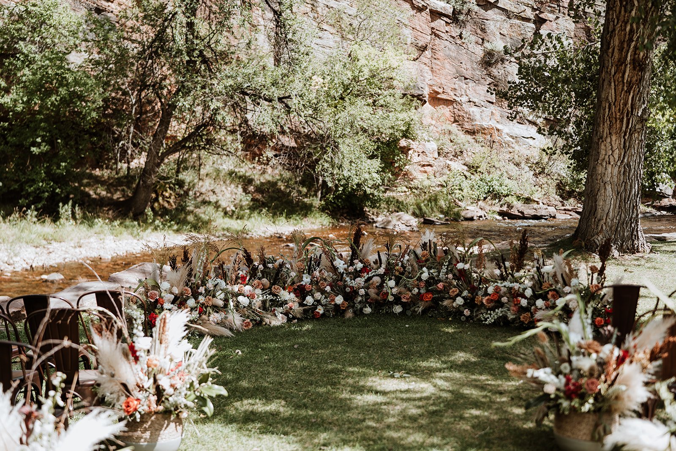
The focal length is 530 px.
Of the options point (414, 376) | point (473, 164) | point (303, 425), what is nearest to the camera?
point (303, 425)

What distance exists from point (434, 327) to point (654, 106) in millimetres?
5713

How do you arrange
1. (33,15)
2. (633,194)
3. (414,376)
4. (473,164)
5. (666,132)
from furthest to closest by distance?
(473,164), (33,15), (666,132), (633,194), (414,376)

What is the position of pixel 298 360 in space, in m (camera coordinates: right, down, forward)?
(-0.37, 1.27, 4.98)

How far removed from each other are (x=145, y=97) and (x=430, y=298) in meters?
11.3

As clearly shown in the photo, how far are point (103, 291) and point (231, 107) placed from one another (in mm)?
11449

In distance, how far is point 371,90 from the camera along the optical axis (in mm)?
20875

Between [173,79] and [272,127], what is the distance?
354 centimetres

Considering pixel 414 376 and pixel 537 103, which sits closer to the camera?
pixel 414 376

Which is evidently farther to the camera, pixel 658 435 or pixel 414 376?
pixel 414 376

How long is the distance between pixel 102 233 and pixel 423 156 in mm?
15188

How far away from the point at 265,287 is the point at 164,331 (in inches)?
134

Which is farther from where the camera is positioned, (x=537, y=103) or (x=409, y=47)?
(x=409, y=47)

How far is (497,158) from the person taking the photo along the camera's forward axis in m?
28.1

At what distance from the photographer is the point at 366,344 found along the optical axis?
211 inches

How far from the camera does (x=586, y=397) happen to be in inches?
111

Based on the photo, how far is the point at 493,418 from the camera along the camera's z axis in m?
3.55

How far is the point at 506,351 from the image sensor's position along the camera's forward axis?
4.95 m

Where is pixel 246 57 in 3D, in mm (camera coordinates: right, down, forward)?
(-2681, -4894, 15414)

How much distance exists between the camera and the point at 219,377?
4.58 m

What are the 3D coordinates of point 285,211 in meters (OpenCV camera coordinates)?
(-1.98, -0.54, 20.00)

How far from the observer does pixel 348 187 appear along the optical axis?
19859 millimetres

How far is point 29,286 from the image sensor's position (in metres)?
9.72
